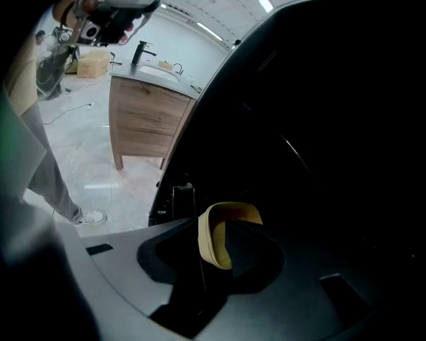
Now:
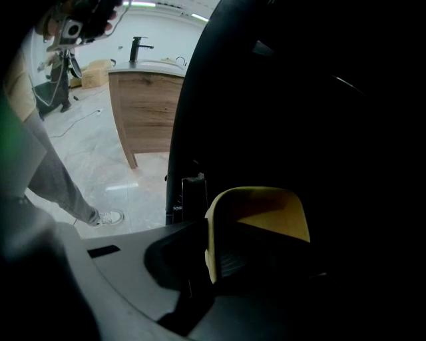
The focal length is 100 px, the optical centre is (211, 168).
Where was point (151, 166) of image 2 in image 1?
[137, 169]
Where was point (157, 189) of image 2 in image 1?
[141, 193]
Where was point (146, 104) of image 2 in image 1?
[142, 112]
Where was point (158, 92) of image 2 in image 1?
[155, 102]
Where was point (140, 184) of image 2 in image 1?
[125, 186]
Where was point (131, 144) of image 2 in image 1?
[121, 146]
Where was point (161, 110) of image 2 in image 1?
[155, 119]
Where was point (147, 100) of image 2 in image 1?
[143, 108]
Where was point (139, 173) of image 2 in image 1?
[124, 175]
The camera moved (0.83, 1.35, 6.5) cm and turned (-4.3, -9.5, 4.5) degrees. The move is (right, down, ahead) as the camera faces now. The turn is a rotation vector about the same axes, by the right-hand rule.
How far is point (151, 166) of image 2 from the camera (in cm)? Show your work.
Same point in image 1: (137, 169)
Lens distortion: too large to triangulate
Depth ≈ 90.5 cm
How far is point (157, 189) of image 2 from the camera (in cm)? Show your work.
Same point in image 1: (141, 193)
Lens distortion: too large to triangulate
Depth ≈ 80.9 cm
